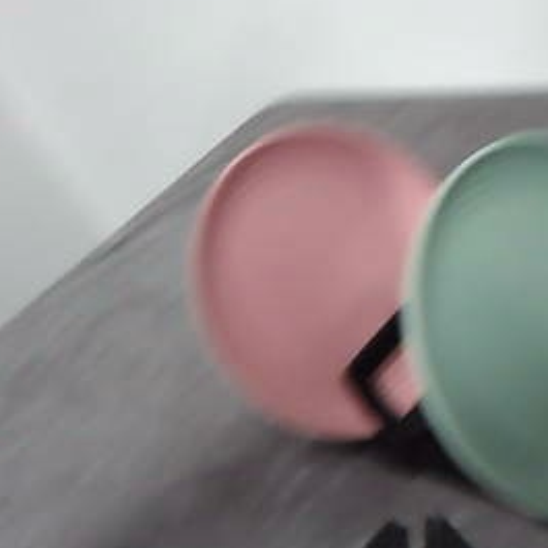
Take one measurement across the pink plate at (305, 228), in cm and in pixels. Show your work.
Actual size ≈ 18.8 cm
Opposite edges: (267, 414), (333, 126)
Apparent size = √((333 − 267)² + (414 − 126)²) = 295 px
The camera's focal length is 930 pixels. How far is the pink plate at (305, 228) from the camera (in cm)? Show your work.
Distance from the camera = focal length × actual size ÷ apparent size = 930 × 18.8 ÷ 295 = 59.3 cm
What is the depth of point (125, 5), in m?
1.23
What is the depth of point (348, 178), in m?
0.61
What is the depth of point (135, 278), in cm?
92.1
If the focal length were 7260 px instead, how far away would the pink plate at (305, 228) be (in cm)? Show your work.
Distance from the camera = focal length × actual size ÷ apparent size = 7260 × 18.8 ÷ 295 = 462.7 cm
